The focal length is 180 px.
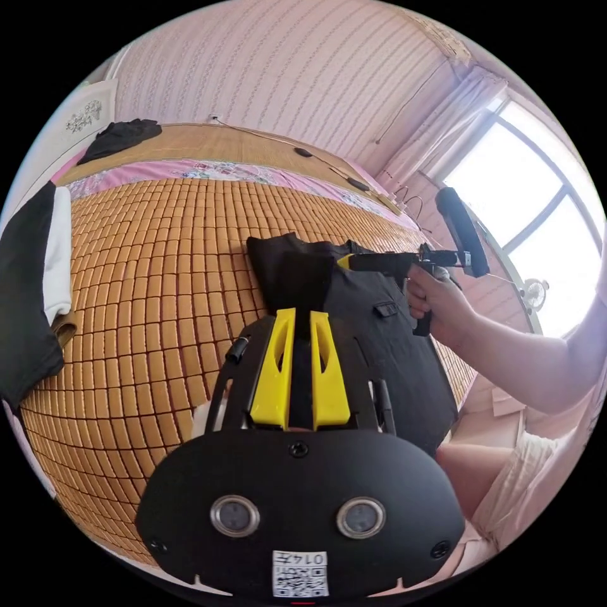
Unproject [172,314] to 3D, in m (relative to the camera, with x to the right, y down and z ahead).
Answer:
(-0.228, 0.010, 0.251)

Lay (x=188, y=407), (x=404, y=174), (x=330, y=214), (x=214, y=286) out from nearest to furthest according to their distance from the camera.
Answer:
(x=188, y=407)
(x=214, y=286)
(x=330, y=214)
(x=404, y=174)

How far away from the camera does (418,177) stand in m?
1.713

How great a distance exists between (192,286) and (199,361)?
141 millimetres

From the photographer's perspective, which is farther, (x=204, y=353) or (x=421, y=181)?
(x=421, y=181)

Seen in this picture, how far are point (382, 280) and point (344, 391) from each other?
0.587 metres

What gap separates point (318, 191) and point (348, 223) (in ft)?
0.832

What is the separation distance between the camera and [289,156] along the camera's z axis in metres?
0.915

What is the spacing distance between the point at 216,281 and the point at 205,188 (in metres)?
0.386

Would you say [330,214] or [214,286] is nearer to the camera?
[214,286]

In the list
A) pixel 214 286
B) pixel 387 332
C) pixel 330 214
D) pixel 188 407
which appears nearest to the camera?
pixel 188 407

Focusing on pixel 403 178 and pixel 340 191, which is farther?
pixel 403 178

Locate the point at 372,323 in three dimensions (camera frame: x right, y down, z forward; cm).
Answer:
(17.3, 4.0, 46.0)

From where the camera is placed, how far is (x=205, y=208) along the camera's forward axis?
0.402m

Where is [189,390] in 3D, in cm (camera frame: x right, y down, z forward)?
(-17.4, 12.0, 21.3)

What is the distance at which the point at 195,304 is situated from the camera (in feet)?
0.917

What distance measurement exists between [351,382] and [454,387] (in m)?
0.781

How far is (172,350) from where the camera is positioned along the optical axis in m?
0.227

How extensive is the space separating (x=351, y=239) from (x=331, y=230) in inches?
3.66

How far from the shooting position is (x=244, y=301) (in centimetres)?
32.6

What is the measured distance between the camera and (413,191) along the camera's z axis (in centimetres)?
183.7

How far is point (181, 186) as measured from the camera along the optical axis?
40.0 centimetres

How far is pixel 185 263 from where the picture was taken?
0.305m
